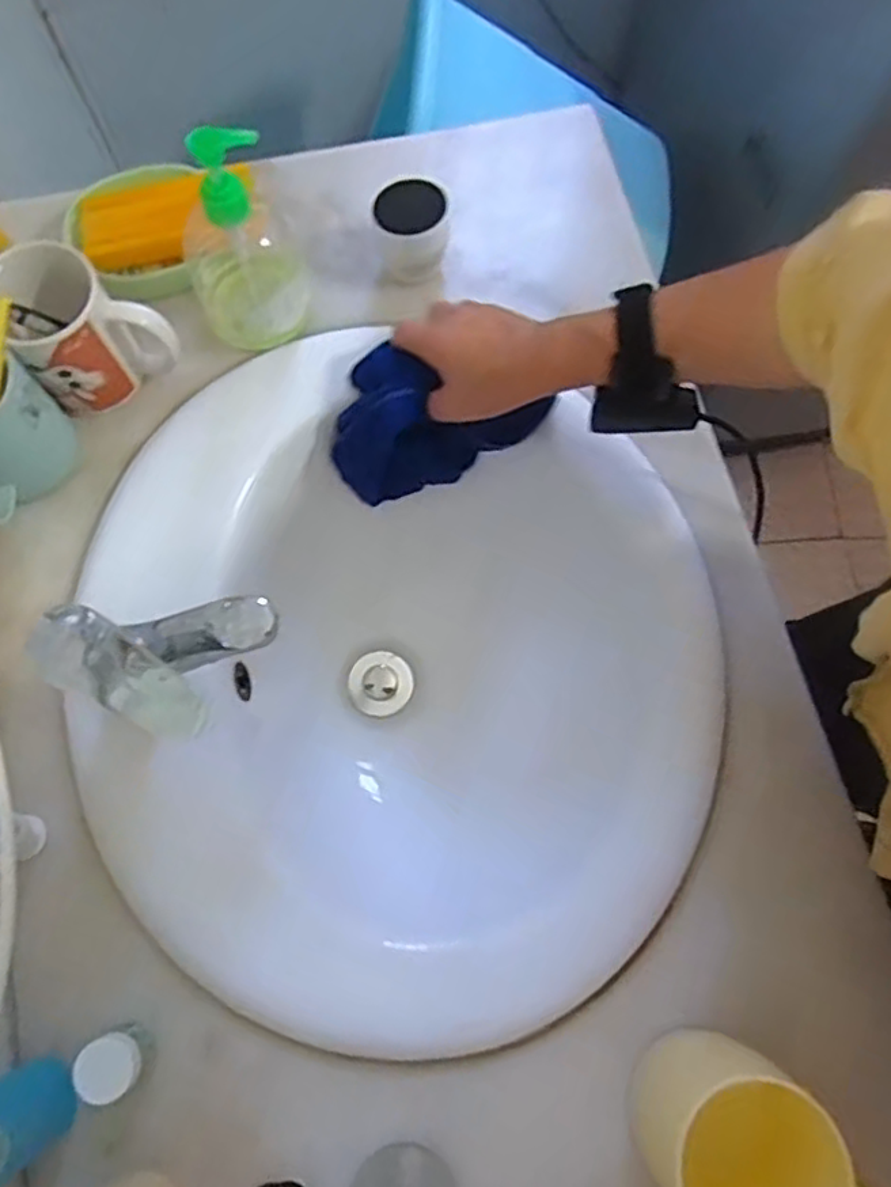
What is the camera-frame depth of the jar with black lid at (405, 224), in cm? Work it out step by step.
Edge pixels: (409, 178), (409, 285)
Real span across the view ≈ 8.6 cm
Span in pixels = 285 − 178 = 107 px
Focal length ≈ 780 px
Depth = focal length × real span ÷ span in pixels = 780 × 8.6 ÷ 107 = 62.7 cm
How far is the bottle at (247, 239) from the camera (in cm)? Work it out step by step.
Edge pixels: (197, 128), (273, 349)
Real span across the view ≈ 16.7 cm
Span in pixels = √((273 − 197)² + (349 − 128)²) = 234 px
Depth = focal length × real span ÷ span in pixels = 780 × 16.7 ÷ 234 = 55.7 cm
